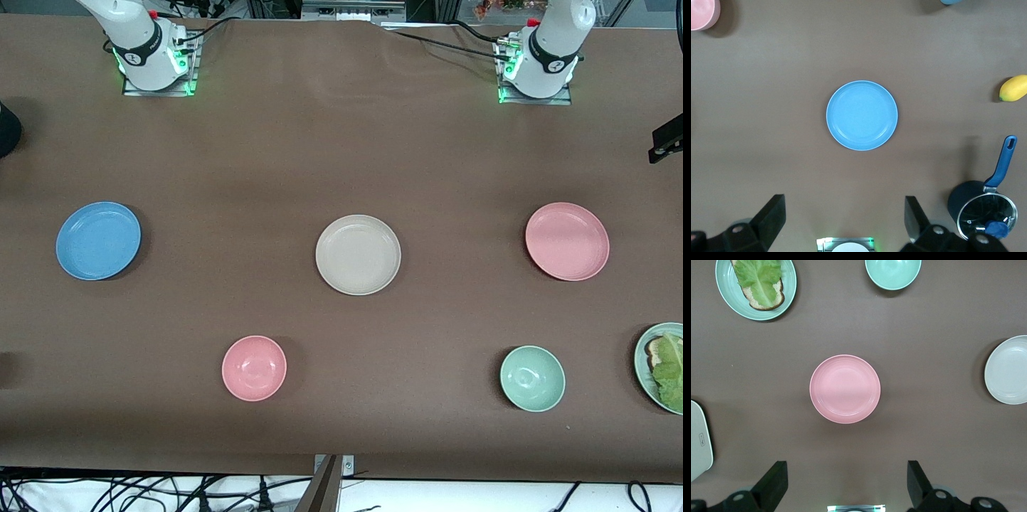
**Question:** How much more forward travel do the fingers need to be level with the blue plate at [862, 115]?
**Answer:** about 42.7 cm

**Question:** What is the lateral distance, with direction, from the gripper tips to the blue plate at [862, 115]?
**Answer:** 2.1 cm right

**Question:** Gripper vs the blue plate at [862, 115] in the camera picture: move up or move down to point straight at it?
**Answer:** up

